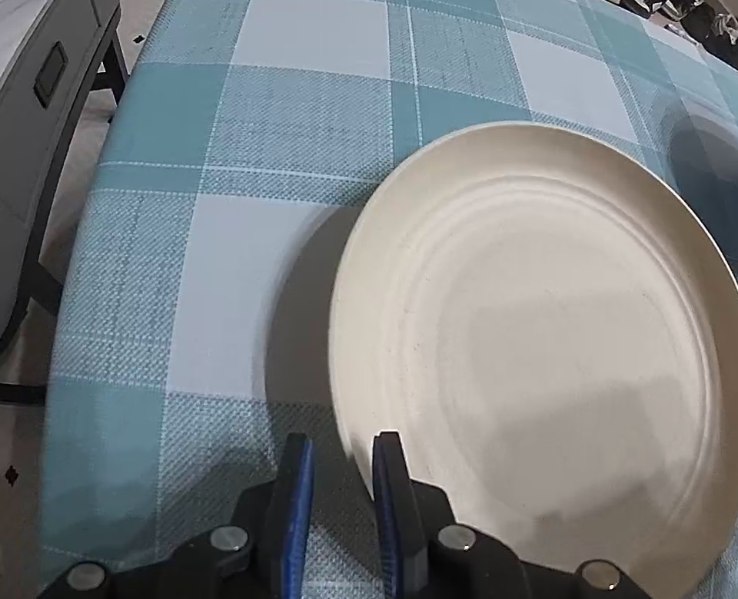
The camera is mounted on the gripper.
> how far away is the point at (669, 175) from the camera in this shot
228 mm
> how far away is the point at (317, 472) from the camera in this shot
140 mm
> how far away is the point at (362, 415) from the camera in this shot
134 mm
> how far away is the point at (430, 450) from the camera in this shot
142 mm
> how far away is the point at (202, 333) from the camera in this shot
149 mm
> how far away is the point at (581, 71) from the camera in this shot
245 mm
